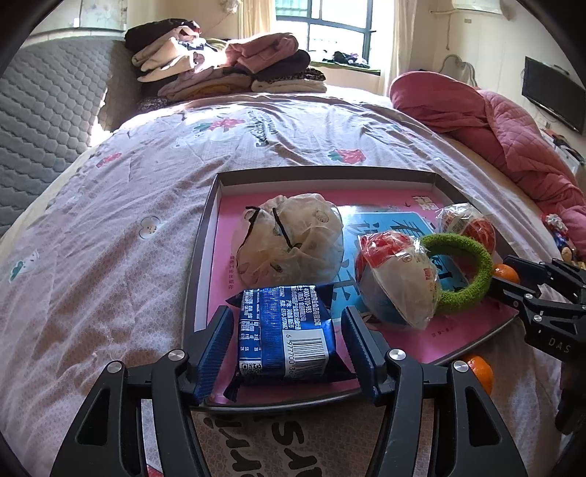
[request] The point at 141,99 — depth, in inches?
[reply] 30.5 in.
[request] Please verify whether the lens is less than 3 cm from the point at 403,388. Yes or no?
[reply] No.
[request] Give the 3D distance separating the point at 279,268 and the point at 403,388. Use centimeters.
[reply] 10.8 cm.
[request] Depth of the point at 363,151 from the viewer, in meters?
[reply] 0.362 m.
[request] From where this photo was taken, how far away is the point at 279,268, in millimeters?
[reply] 150 mm.
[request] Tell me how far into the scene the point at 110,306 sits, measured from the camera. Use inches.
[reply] 5.4 in.
